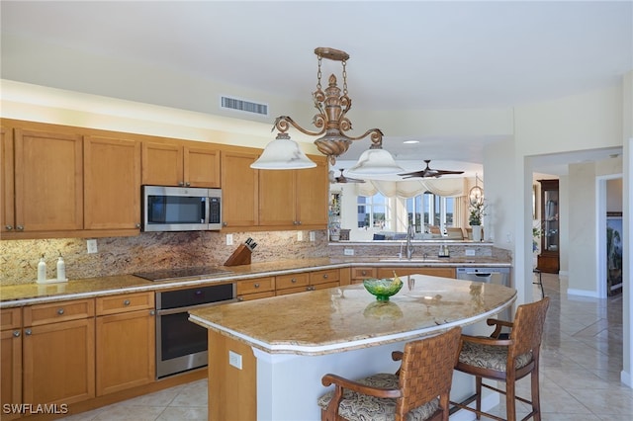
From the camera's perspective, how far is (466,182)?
13.6 m

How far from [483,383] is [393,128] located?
299 cm

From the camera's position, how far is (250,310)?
7.73ft

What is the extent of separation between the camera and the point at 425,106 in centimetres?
480

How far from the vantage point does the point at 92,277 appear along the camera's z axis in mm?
3674

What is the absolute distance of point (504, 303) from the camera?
2590 millimetres

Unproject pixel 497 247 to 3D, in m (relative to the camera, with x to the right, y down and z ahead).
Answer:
(2.26, 0.46, 5.23)

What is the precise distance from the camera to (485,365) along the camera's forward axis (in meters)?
2.42

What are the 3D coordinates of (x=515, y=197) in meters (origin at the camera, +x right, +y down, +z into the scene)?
(2.32, -0.16, 4.91)

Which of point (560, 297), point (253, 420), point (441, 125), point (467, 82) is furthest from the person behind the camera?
point (560, 297)

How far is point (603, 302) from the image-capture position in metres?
6.88

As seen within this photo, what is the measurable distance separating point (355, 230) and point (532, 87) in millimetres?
10032

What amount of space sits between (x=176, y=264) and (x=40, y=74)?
2026 mm

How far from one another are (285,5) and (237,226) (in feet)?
8.06

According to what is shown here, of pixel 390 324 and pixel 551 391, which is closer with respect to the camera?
pixel 390 324

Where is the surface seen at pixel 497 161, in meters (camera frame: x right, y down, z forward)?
(2.28, -0.62, 5.32)

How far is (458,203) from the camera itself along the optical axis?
14008 mm

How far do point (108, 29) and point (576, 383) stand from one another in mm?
4596

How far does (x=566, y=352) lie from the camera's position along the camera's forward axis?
4441 millimetres

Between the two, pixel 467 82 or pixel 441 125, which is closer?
pixel 467 82

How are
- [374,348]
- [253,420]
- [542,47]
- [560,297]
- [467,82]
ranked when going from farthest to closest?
[560,297] > [467,82] > [542,47] > [374,348] > [253,420]

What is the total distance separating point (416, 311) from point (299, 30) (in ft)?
6.31

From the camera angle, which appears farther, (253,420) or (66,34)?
(66,34)
